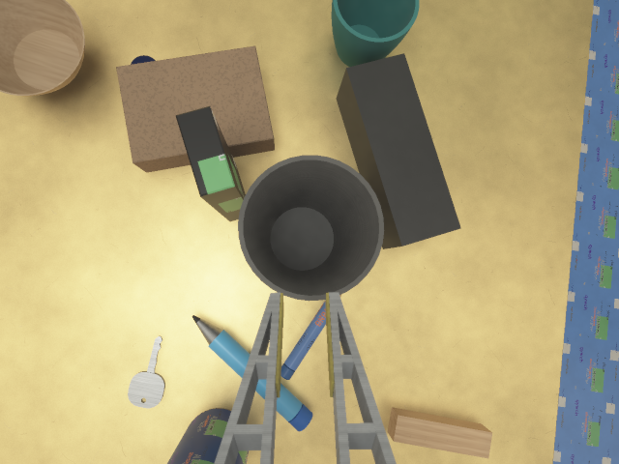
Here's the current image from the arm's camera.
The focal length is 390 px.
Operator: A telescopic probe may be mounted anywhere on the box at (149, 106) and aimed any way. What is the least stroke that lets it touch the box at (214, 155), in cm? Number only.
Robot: 0.6
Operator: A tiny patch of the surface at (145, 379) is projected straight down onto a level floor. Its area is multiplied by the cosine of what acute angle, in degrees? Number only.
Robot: 0
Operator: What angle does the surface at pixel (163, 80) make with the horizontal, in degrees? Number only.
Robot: 0
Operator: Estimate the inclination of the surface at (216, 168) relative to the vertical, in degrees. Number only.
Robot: 90
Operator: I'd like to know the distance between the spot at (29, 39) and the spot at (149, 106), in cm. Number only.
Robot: 13.1
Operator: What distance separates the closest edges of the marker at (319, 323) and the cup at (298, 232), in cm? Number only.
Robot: 2.0
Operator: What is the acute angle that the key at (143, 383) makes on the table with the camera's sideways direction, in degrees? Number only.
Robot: 78
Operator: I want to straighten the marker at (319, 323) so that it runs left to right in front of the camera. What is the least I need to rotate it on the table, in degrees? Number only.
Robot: 56
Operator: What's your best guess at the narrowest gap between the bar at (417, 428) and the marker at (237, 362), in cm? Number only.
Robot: 6.7
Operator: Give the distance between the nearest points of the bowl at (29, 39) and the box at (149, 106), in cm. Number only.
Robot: 2.6
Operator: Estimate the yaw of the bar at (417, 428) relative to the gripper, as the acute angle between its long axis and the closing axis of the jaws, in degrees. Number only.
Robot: 12
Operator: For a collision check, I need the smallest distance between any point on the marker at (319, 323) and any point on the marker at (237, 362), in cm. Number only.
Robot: 0.4
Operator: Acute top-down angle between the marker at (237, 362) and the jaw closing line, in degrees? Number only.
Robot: 43
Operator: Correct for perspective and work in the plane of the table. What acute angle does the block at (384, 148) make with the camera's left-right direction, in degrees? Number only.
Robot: 73
